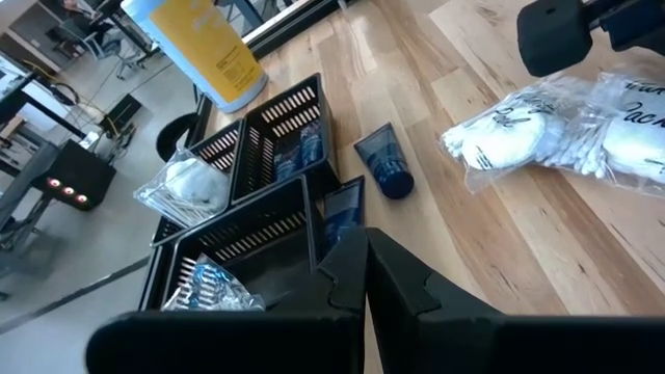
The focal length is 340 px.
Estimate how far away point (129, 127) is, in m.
3.945
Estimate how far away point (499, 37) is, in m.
0.356
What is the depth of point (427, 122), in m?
0.338
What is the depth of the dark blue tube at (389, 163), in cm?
29.3
